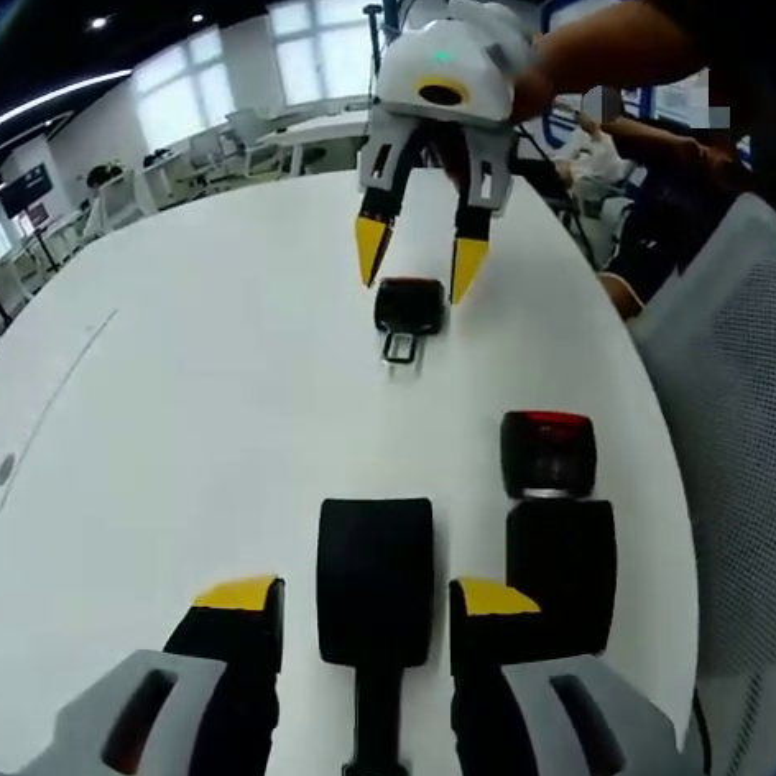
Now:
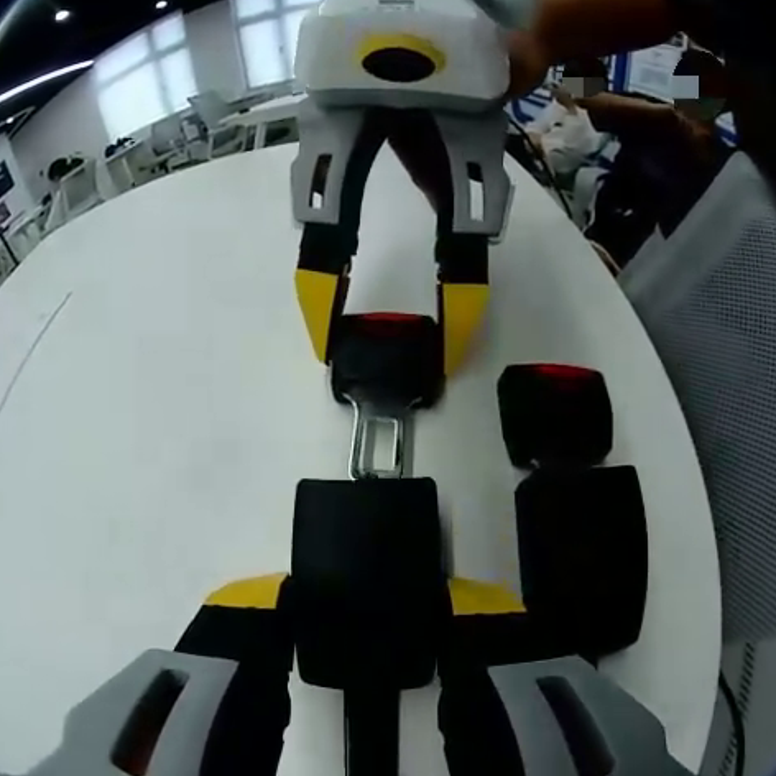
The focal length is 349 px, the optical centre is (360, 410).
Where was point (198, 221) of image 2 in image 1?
[240, 249]
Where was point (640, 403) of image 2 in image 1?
[635, 444]
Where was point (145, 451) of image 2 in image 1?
[193, 464]
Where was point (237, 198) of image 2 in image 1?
[278, 228]
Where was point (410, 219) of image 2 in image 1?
[438, 262]
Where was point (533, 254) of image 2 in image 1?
[549, 299]
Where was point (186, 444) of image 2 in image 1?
[231, 461]
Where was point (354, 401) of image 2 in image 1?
moved
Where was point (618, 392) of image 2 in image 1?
[615, 433]
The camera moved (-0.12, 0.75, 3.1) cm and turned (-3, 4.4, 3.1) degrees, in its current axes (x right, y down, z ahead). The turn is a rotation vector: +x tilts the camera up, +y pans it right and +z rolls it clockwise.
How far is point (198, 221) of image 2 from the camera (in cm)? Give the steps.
Match in image 1: (240, 249)
Lens distortion: too large to triangulate
Estimated depth ≈ 32.4 cm
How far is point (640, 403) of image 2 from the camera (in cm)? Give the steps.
Match in image 1: (635, 444)
Lens distortion: too large to triangulate
Estimated depth ≈ 16.4 cm
